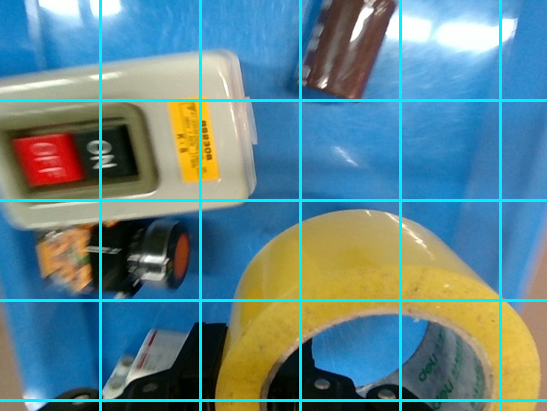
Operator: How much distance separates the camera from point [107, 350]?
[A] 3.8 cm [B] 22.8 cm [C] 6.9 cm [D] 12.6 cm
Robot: [B] 22.8 cm
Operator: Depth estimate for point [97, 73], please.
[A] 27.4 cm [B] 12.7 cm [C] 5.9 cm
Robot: [B] 12.7 cm
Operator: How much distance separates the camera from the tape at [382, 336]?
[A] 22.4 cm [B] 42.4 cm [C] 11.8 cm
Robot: [A] 22.4 cm
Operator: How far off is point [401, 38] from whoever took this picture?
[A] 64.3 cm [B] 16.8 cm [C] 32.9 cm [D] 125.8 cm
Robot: [B] 16.8 cm
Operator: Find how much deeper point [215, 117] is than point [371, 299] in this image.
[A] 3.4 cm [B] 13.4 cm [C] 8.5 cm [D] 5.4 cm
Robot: [A] 3.4 cm
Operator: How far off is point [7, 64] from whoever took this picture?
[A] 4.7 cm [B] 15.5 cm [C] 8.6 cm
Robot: [B] 15.5 cm
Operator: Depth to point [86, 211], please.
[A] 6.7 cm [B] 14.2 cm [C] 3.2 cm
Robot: [B] 14.2 cm
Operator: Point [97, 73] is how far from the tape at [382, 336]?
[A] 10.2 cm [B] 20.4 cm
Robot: [B] 20.4 cm
